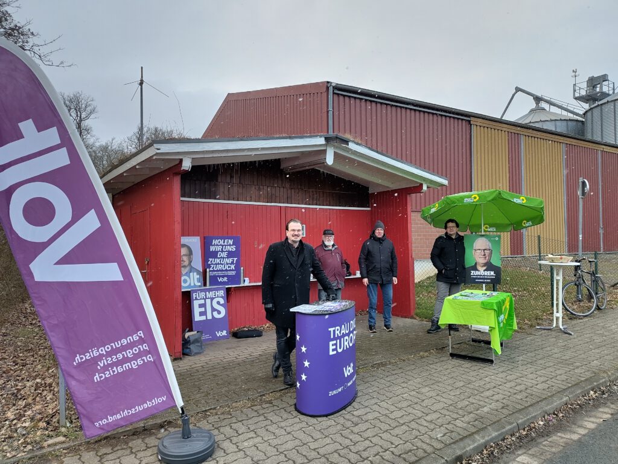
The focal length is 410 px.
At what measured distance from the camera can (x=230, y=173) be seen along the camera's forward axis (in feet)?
24.4

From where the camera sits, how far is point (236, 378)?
193 inches

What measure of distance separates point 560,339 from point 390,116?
32.7 ft

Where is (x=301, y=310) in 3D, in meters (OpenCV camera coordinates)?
(-0.07, 0.75, 3.92)

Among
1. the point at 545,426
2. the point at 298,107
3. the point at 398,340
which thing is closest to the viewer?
the point at 545,426

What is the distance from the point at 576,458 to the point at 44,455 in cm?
420

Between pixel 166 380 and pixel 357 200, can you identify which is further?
pixel 357 200

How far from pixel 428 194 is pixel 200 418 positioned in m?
12.7

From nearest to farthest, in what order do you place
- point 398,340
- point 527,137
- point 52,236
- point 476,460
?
point 52,236
point 476,460
point 398,340
point 527,137

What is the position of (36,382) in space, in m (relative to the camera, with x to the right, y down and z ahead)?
(-3.35, 1.85, 5.06)

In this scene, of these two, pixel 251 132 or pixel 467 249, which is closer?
pixel 467 249

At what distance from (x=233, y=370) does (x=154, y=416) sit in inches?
57.3

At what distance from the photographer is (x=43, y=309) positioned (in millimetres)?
2746

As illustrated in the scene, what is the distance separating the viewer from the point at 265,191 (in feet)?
25.9

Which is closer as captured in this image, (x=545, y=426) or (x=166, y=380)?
(x=166, y=380)

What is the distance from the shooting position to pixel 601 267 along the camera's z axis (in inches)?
613

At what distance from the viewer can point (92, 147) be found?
24344mm

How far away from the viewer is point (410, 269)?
8586 millimetres

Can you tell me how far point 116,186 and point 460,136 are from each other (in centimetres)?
1318

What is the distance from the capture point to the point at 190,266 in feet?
22.5

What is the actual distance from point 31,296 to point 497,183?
1786 cm

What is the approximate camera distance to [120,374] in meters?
2.95

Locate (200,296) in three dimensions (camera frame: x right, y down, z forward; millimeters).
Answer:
(-1788, 1055, 6754)
